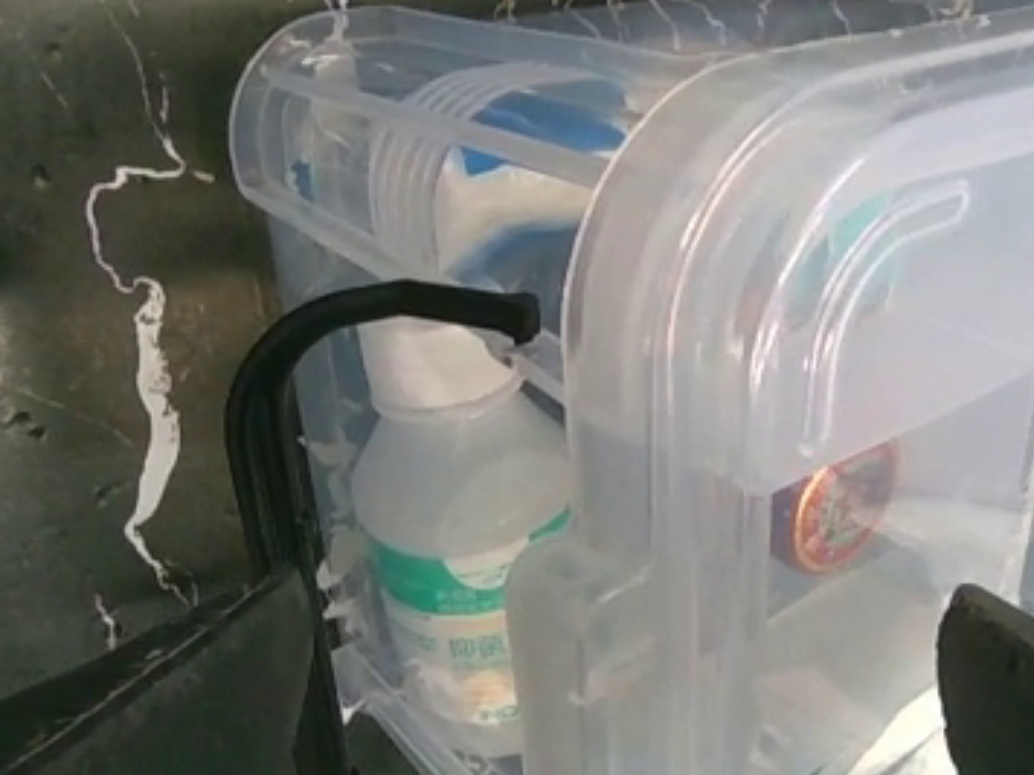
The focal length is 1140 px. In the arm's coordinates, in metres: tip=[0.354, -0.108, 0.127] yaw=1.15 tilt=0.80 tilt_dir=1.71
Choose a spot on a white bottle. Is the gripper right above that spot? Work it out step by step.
White bottle: pixel (460, 477)
Where the gripper would land: (615, 602)
Gap right in the image ≈ 0.016 m (measured in the arm's xy plane; from this camera angle, the point appears left of the landing spot)
Gap up in the image ≈ -0.013 m (measured in the arm's xy plane; from this camera angle, the point appears above the landing spot)
Image right, in the arm's axes = (cos(yaw), sin(yaw)) = (cos(1.15), sin(1.15)) = (0.408, 0.913)
Image up, in the arm's axes = (-sin(yaw), cos(yaw)) = (-0.913, 0.408)
Move = gap right × image right + gap up × image up = 0.016 × (0.408, 0.913) + (-0.013) × (-0.913, 0.408) = (0.018, 0.009) m
New position = tip + move = (0.354, -0.108) + (0.018, 0.009) = (0.372, -0.099) m
Distance to move = √(0.018² + 0.009²) = 0.02012 m
Lined up (within 0.02 m)? 0.02012 ≥ 0.02, so no
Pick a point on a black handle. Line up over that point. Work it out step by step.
Black handle: pixel (274, 486)
Where the gripper would land: (615, 602)
Gap right in the image ≈ -0.026 m
Gap up in the image ≈ 0.008 m
Image right, in the arm's axes = (cos(yaw), sin(yaw)) = (cos(1.15), sin(1.15)) = (0.408, 0.913)
Image up, in the arm's axes = (-sin(yaw), cos(yaw)) = (-0.913, 0.408)
Move = gap right × image right + gap up × image up = -0.026 × (0.408, 0.913) + 0.008 × (-0.913, 0.408) = (-0.018, -0.020) m
New position = tip + move = (0.354, -0.108) + (-0.018, -0.020) = (0.336, -0.128) m
Distance to move = √((-0.018)² + (-0.020)²) = 0.027 m
Already lined up (within 0.02 m)? 0.027 ≥ 0.02, so no
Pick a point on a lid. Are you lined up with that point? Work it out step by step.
Lid: pixel (422, 364)
Where the gripper would land: (615, 602)
Gap right in the image ≈ 0.012 m (measured in the arm's xy plane; from this camera angle, the point appears left of the landing spot)
Gap up in the image ≈ 0.011 m
Image right, in the arm's axes = (cos(yaw), sin(yaw)) = (cos(1.15), sin(1.15)) = (0.408, 0.913)
Image up, in the arm's axes = (-sin(yaw), cos(yaw)) = (-0.913, 0.408)
Move = gap right × image right + gap up × image up = 0.012 × (0.408, 0.913) + 0.011 × (-0.913, 0.408) = (-0.005, 0.015) m
New position = tip + move = (0.354, -0.108) + (-0.005, 0.015) = (0.349, -0.093) m
Distance to move = √((-0.005)² + 0.015²) = 0.016 m
Lined up (within 0.02 m)? 0.016 < 0.02, so yes
